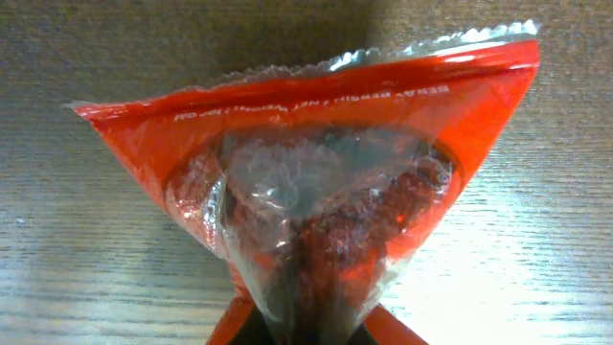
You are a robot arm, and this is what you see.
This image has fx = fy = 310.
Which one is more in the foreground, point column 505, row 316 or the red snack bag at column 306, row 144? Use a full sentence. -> Depth-wise, of point column 505, row 316 and the red snack bag at column 306, row 144, the nearer is the red snack bag at column 306, row 144.
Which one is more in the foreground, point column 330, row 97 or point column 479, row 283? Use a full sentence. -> Depth-wise, of point column 330, row 97 and point column 479, row 283, the nearer is point column 330, row 97.
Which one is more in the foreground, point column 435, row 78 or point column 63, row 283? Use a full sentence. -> Depth-wise, of point column 435, row 78 and point column 63, row 283, the nearer is point column 435, row 78.
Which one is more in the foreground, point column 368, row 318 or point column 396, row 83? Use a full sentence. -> Depth-wise, of point column 368, row 318 and point column 396, row 83, the nearer is point column 368, row 318.
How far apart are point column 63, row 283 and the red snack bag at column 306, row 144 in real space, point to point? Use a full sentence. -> From point column 63, row 283 to the red snack bag at column 306, row 144 it is 5.0 inches.
